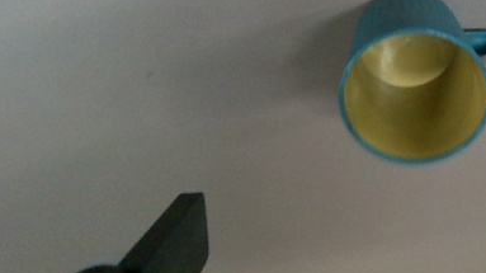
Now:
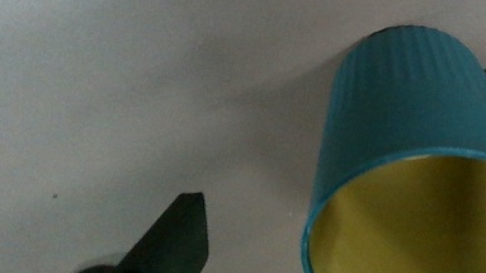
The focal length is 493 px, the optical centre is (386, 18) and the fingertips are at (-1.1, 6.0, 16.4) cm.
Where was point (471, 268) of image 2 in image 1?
[438, 123]
